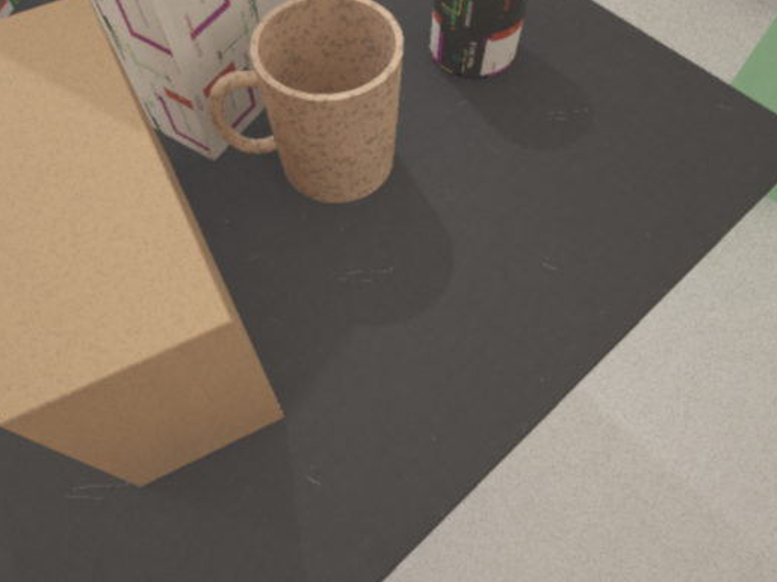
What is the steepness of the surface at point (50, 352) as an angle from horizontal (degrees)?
0°
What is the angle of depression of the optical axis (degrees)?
63°
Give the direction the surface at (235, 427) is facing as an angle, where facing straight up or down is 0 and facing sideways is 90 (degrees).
90°
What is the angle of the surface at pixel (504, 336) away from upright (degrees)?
90°
